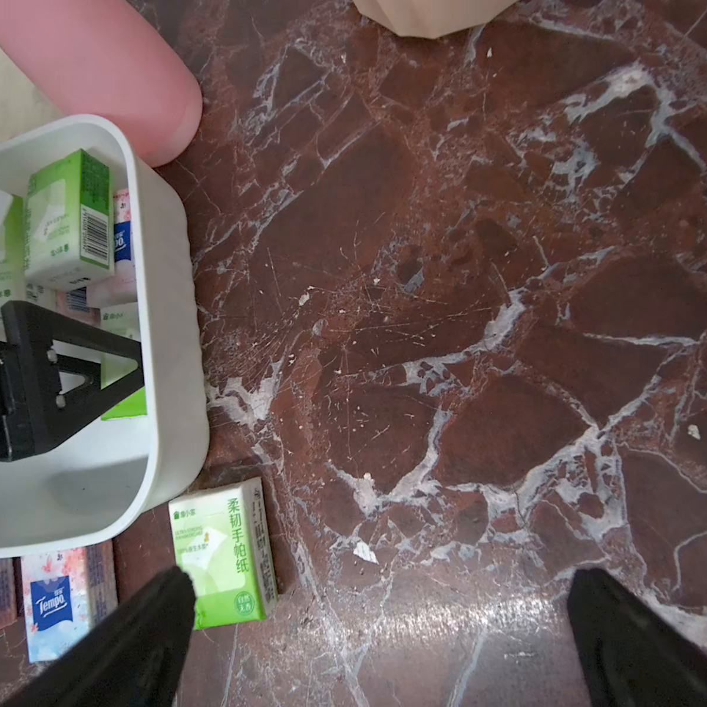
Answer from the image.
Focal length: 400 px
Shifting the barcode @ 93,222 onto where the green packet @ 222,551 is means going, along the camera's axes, 9.1 cm to the right, 19.0 cm down and 1.8 cm back.
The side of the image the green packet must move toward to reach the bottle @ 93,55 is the left.
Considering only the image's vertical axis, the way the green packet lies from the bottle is down.
